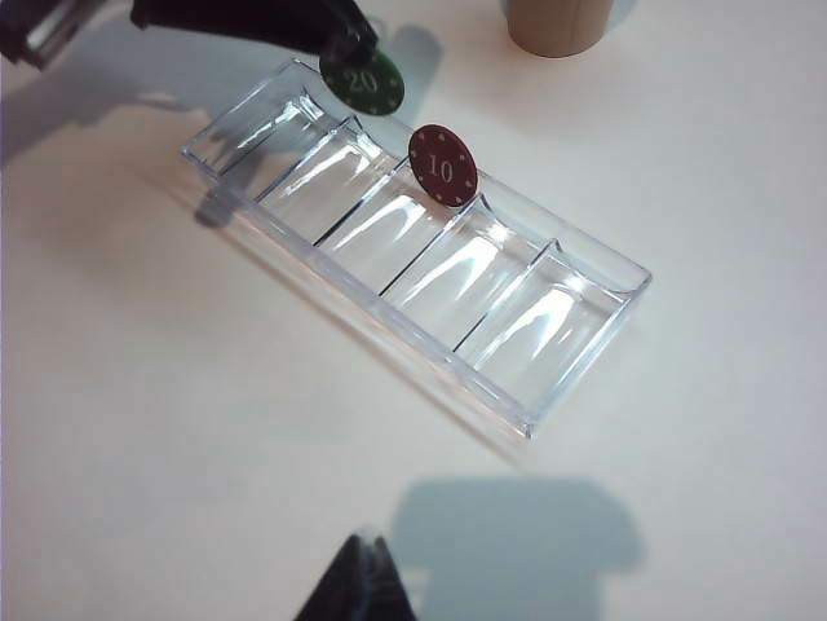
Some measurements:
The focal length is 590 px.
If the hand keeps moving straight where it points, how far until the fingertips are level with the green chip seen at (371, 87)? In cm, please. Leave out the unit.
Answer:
19.9
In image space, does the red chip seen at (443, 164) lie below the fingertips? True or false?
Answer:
False.
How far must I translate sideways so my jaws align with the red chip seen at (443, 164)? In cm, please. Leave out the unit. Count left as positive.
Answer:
-1.5
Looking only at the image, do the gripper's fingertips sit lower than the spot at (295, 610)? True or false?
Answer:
False.
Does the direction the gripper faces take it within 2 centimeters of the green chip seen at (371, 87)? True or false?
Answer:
False.
